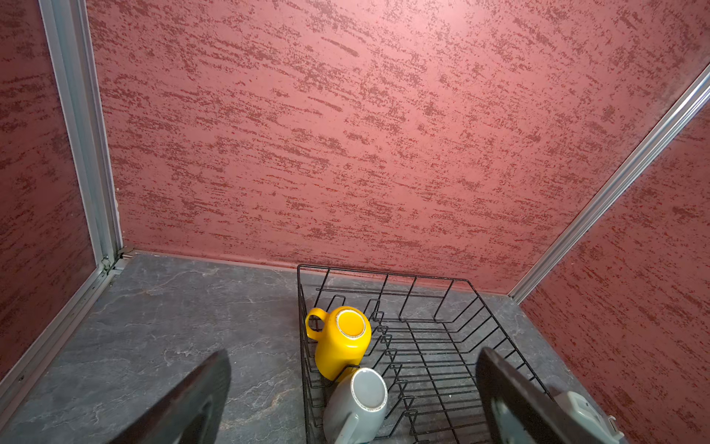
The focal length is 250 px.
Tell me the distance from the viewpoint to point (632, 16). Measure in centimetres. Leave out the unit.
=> 47.1
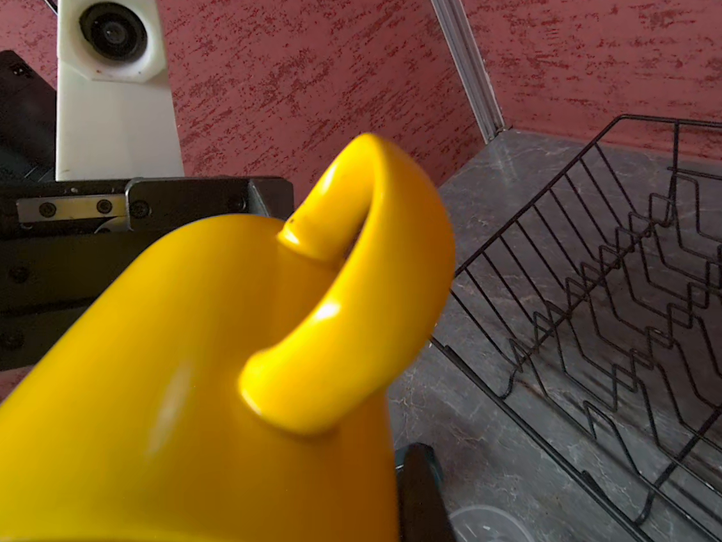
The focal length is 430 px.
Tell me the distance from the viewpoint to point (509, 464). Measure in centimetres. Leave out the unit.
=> 41.2
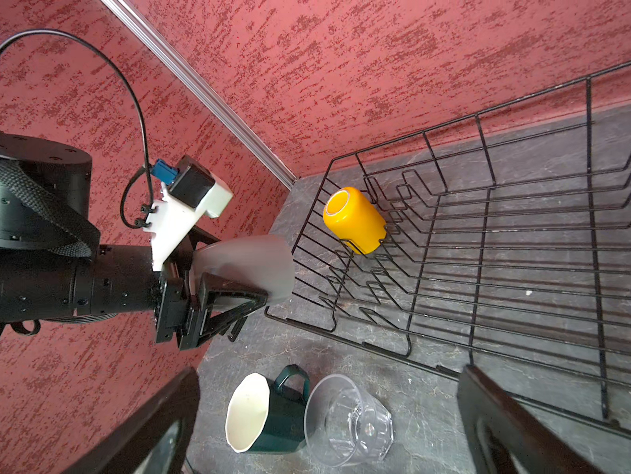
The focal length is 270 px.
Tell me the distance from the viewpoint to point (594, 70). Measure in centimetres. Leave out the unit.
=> 35.8
